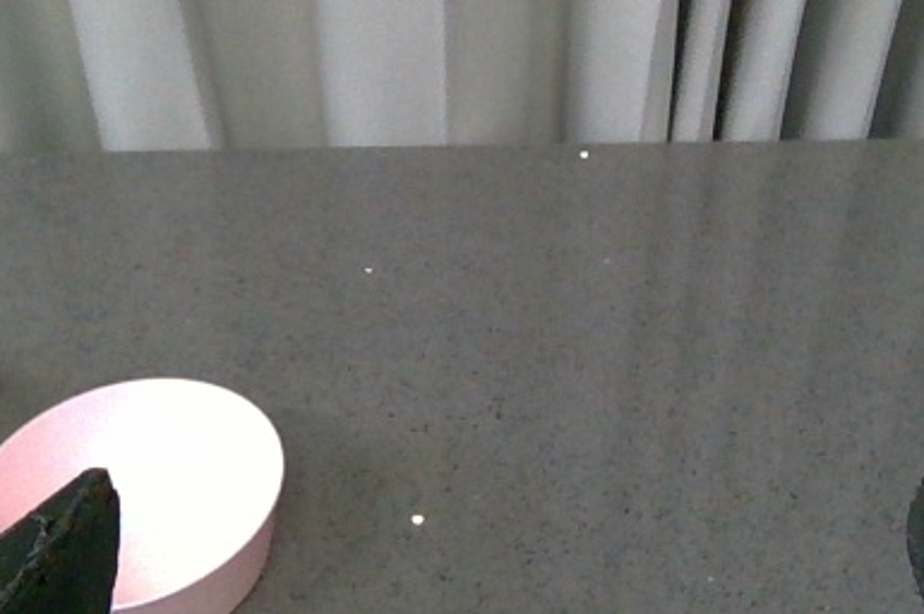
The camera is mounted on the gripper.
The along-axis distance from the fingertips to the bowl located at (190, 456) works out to 25 cm.
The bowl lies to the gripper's left.
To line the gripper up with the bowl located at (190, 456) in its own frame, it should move 12 cm to the left and 21 cm down.
